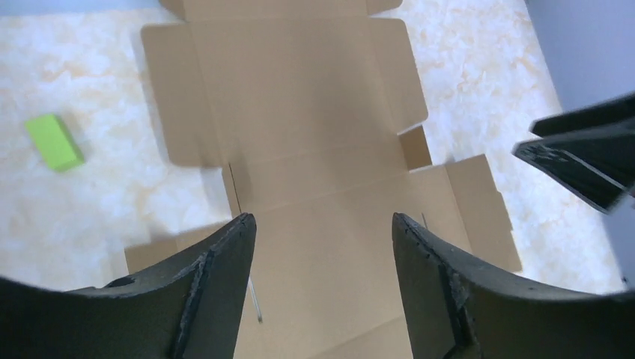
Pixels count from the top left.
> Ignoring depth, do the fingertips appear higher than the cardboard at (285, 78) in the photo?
No.
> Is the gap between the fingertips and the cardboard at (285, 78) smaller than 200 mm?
No.
